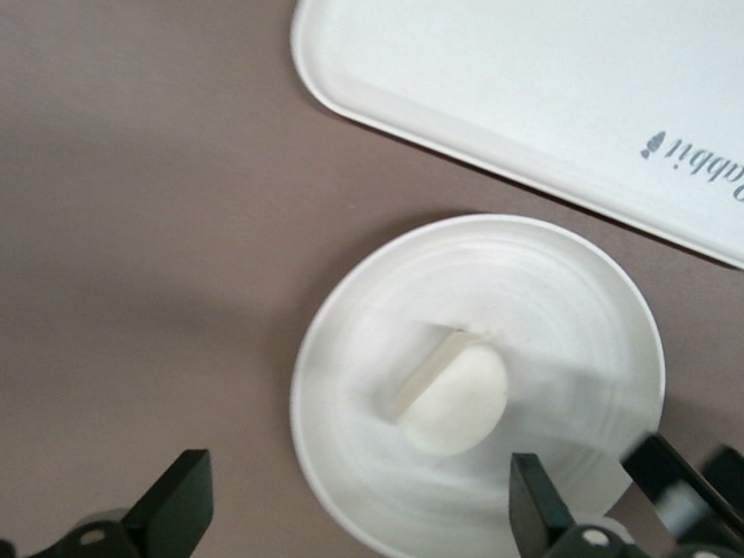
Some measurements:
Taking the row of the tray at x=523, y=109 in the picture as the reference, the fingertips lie below it.
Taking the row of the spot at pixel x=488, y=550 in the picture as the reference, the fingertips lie above it.
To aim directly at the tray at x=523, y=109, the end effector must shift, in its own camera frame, up.
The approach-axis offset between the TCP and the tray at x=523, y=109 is 4.5 inches.
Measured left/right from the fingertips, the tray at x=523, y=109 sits 3.0 inches right.
